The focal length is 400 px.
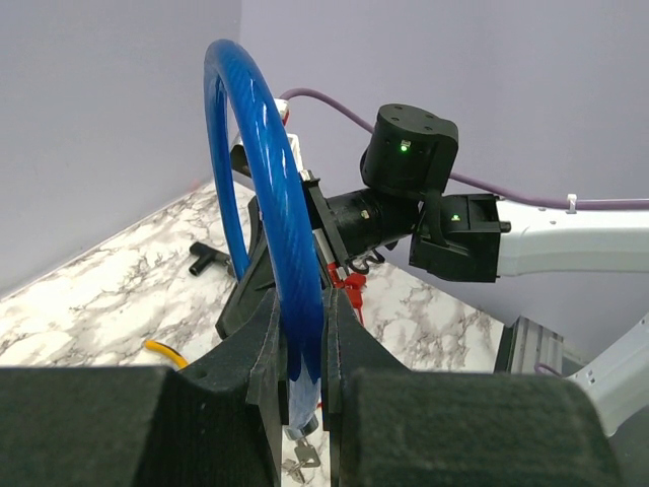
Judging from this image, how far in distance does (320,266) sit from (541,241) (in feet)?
0.63

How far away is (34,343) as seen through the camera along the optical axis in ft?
1.80

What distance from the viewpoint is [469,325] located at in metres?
0.77

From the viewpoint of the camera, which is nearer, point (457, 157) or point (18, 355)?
point (18, 355)

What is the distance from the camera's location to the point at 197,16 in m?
0.67

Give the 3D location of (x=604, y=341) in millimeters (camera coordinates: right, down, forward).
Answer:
(531, 178, 754)

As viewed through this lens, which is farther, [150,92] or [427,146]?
[150,92]

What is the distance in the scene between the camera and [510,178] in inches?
26.72

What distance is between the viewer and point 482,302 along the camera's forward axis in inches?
32.57

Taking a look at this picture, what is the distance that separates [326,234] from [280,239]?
0.20m

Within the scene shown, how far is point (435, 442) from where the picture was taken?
30mm

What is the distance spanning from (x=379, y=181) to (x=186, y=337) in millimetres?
426

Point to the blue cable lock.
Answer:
(279, 203)

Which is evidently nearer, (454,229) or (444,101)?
(454,229)

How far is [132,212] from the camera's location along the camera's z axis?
757mm

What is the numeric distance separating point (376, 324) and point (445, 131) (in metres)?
0.47

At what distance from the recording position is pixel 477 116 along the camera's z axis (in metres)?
0.65

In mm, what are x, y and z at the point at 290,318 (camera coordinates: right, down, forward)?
(-10, 19, 106)
